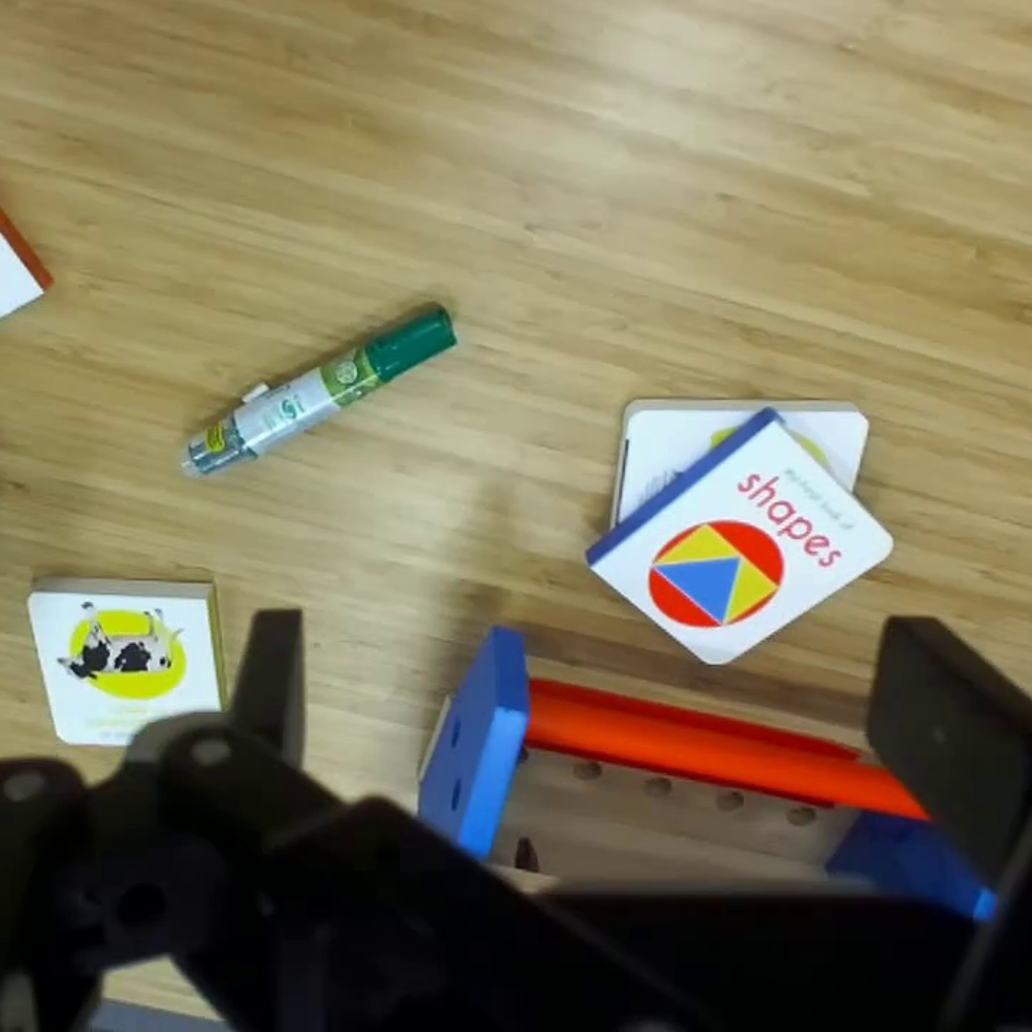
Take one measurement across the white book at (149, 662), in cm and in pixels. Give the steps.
Actual span ≈ 9.6 cm
Edge pixels: (40, 662), (221, 662)
Span in the image = 221 − 40 = 181 px
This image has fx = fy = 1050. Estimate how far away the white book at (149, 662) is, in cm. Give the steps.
Depth = focal length × actual span / span in the image = 1050 × 9.6 / 181 = 55.7 cm
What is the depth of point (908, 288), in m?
0.430
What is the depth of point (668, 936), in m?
0.089
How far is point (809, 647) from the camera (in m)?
0.530
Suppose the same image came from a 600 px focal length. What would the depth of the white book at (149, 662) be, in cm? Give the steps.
Depth = focal length × actual span / span in the image = 600 × 9.6 / 181 = 31.8 cm
